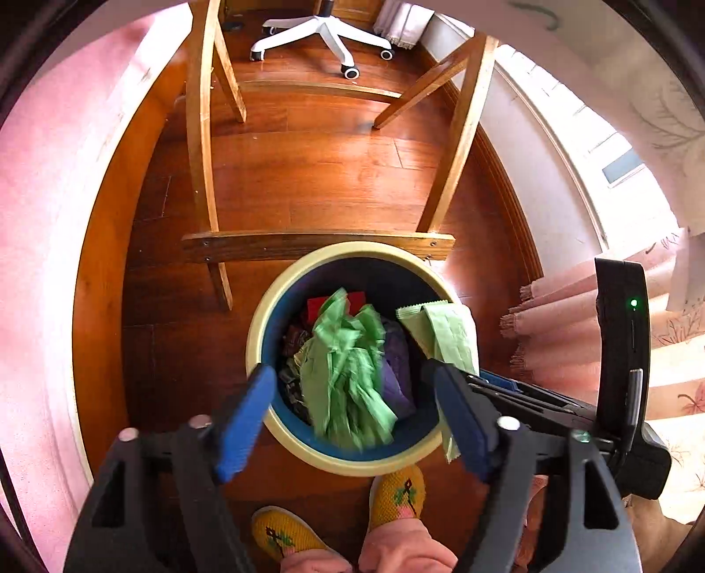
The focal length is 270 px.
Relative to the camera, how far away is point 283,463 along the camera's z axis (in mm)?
419

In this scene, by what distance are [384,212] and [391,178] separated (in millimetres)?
115

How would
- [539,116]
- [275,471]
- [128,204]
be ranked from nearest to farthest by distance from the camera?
[128,204]
[275,471]
[539,116]

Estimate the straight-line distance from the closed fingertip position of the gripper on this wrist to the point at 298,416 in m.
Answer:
0.221

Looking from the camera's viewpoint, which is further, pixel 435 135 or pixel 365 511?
pixel 435 135

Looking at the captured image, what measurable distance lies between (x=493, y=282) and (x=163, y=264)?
770 mm

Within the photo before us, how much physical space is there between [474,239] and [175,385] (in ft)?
2.496

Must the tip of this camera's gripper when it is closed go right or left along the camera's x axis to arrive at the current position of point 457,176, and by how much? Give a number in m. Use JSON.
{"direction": "right", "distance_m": 0.152}

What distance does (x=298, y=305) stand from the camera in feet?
1.158

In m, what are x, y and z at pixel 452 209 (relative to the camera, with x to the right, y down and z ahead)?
(0.266, -0.233, 0.654)

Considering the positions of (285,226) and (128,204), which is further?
(285,226)

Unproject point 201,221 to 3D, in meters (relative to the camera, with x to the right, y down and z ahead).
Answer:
(-0.202, -0.104, 0.315)

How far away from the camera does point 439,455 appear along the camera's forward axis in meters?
0.487

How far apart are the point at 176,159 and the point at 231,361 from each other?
0.514m

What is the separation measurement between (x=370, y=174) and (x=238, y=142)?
1.150 feet

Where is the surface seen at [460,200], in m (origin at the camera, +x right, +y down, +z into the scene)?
(0.300, -0.268, 0.671)

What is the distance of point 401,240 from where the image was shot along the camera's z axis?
39.2 cm

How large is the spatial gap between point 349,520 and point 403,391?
13.88 inches

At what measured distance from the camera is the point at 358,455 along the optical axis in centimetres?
24.4

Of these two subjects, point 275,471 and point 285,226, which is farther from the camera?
point 285,226

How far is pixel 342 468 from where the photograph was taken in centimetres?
21.7

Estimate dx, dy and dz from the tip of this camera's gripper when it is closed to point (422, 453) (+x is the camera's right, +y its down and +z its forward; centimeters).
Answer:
(7.3, 12.3, 10.7)

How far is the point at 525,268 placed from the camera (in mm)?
636

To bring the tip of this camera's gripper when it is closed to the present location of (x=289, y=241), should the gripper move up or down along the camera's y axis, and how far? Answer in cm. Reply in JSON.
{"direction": "up", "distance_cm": 11.0}

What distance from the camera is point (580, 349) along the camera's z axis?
1.148ft

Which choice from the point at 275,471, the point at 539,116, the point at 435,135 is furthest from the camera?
the point at 435,135

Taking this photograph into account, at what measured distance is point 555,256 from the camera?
21.57 inches
